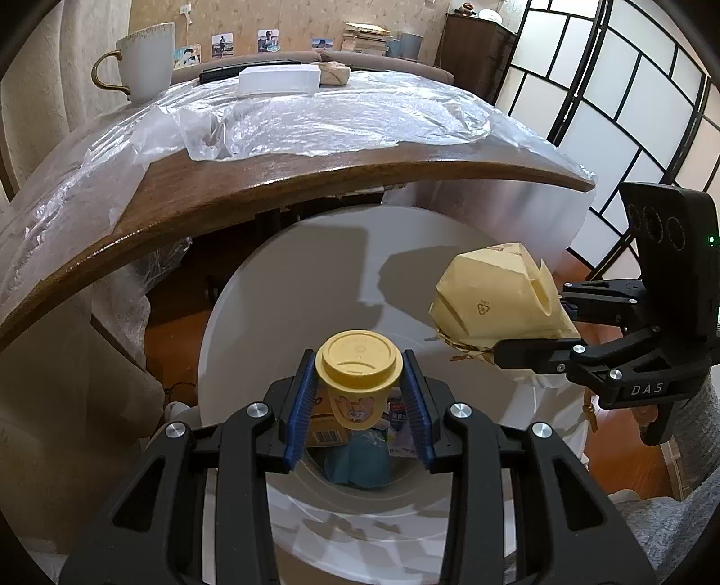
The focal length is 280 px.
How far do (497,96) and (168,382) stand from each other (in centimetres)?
235.2

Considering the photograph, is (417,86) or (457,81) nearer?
(417,86)

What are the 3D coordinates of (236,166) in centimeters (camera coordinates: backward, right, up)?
(-10.6, -5.4, 5.7)

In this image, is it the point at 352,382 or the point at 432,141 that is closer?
the point at 352,382

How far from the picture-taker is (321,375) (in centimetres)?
10.9

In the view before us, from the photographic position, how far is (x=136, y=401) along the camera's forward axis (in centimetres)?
37.8

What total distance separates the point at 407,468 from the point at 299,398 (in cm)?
30.3

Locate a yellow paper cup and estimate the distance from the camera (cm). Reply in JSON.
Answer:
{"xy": [359, 383], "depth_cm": 10.4}

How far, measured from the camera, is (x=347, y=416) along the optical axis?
0.386ft

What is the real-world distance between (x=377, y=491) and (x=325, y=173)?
0.312 metres

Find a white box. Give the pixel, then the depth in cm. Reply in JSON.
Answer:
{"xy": [279, 79], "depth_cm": 18.9}

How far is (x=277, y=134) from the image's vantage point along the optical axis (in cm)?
13.0

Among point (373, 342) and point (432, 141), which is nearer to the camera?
point (373, 342)

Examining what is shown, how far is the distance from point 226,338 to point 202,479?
0.090 meters

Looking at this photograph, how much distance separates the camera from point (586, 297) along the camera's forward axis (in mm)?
167

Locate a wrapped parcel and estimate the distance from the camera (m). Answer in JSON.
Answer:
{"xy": [333, 72], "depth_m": 0.227}

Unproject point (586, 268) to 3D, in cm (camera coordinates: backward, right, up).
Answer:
(-130.9, 146.0, 15.9)

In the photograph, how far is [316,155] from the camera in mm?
119

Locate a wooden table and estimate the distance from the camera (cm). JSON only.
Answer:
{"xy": [279, 180], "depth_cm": 10.3}

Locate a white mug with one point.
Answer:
(146, 61)

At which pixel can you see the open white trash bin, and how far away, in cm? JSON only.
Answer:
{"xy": [252, 315], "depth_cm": 16.2}

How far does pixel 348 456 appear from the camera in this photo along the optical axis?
11.01 inches

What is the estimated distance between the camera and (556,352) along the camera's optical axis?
129mm
